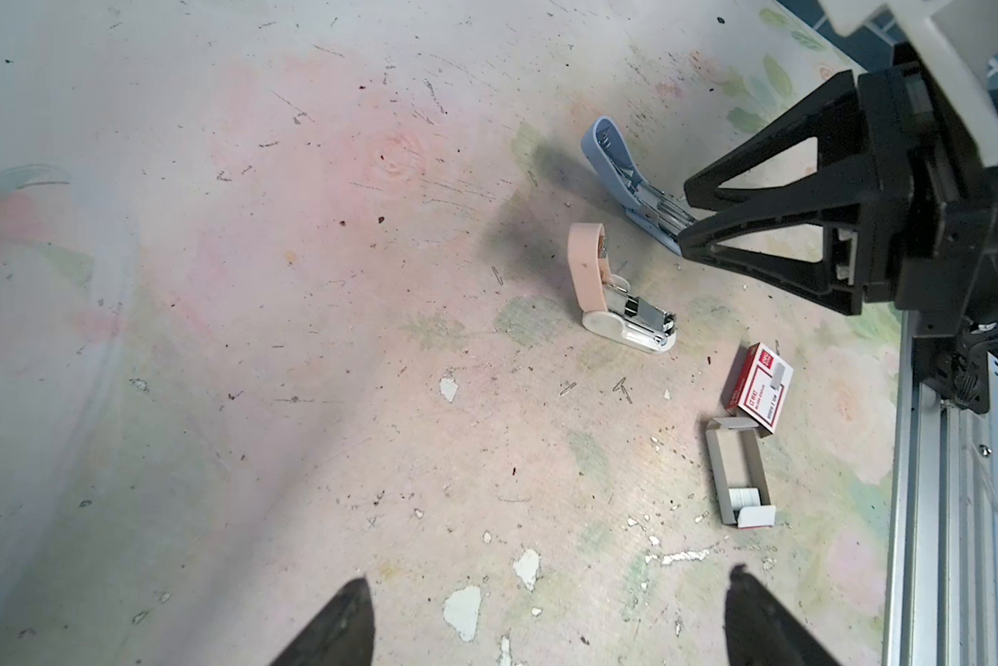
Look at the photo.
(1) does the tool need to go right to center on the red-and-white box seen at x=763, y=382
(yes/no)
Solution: Yes.
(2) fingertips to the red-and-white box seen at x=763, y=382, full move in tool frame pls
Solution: Right: 146 mm; down: 85 mm; forward: 198 mm.
